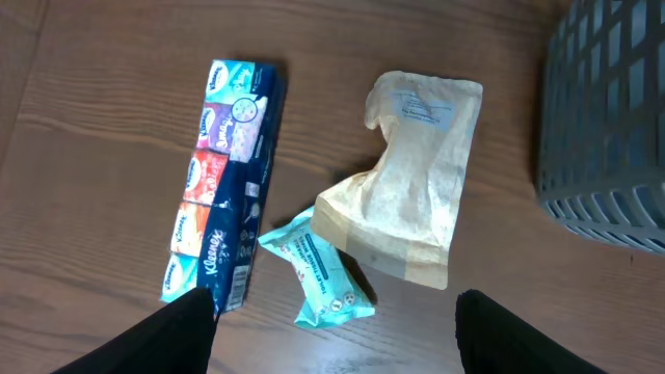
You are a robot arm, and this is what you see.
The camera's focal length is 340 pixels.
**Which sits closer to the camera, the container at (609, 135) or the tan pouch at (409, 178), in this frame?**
The container.

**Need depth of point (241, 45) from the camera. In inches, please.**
About 17.1 inches.

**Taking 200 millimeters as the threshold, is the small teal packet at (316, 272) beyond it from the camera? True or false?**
True.

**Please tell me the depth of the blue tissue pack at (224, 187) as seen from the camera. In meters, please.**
About 0.344 meters.

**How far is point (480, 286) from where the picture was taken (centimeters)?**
About 35.5 centimeters.

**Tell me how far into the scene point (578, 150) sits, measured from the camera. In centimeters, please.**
About 25.1 centimeters.

